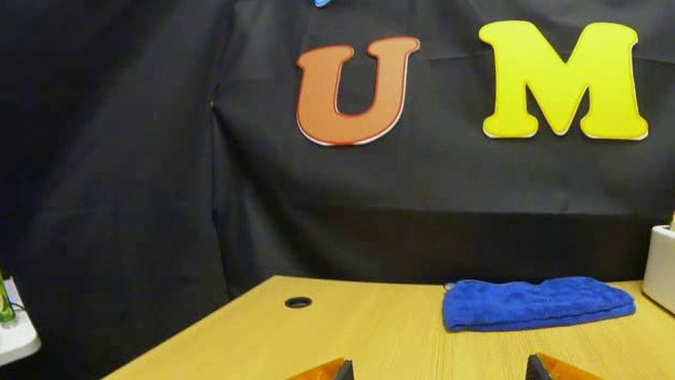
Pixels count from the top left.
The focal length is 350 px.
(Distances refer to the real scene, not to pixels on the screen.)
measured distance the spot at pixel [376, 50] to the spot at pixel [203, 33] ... 0.539 meters
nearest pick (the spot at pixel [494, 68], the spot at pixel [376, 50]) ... the spot at pixel [494, 68]
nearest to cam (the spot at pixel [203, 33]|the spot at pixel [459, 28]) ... the spot at pixel [459, 28]
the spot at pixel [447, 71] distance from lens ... 0.659 meters
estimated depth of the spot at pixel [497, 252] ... 0.598 meters
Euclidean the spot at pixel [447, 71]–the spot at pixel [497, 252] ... 0.434 meters
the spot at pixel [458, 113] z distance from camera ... 0.643 meters
